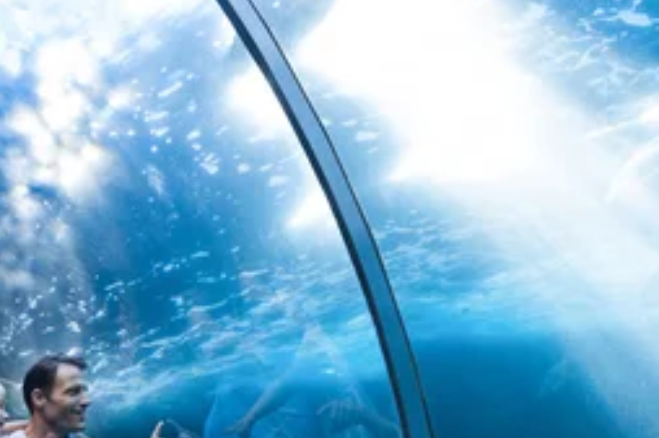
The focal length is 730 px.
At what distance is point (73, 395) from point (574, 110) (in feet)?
33.8

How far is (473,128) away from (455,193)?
2224 mm

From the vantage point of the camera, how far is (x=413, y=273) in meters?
17.7

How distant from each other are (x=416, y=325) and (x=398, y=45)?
1360cm

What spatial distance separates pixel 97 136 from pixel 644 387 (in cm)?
2750

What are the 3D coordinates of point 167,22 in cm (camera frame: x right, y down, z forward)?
(-160, -201, 759)

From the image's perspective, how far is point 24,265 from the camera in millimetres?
10225

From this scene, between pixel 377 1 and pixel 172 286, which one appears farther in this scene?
pixel 172 286

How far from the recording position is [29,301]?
436 inches

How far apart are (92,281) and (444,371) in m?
17.5

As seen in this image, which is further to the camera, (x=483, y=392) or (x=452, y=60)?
(x=483, y=392)

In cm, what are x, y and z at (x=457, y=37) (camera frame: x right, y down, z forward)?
(178, -249, 980)

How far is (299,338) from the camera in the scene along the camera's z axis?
15.7 meters

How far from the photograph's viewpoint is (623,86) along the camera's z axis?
38.5ft

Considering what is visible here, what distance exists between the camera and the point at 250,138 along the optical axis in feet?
31.9

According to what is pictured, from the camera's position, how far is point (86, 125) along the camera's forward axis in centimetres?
852

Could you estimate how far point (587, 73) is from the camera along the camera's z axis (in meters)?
11.3

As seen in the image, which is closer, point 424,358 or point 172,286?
point 172,286

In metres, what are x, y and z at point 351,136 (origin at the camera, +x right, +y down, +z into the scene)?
(0.37, -1.25, 10.99)

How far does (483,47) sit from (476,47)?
0.50 feet

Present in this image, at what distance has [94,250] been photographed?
10.6 meters

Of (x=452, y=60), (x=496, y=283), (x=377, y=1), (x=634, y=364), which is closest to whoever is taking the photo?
(x=377, y=1)

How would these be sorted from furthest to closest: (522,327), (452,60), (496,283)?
(522,327), (496,283), (452,60)
